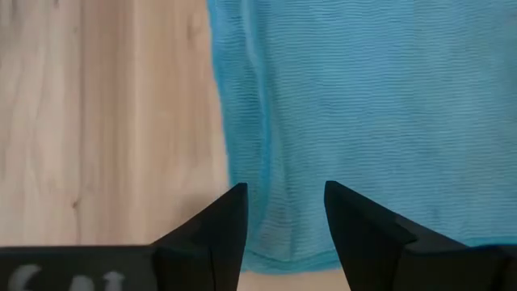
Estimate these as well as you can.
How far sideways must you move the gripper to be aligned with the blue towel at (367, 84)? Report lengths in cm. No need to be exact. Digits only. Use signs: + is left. -5
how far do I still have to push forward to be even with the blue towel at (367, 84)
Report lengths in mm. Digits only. 54
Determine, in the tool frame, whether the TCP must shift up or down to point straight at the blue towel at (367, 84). up
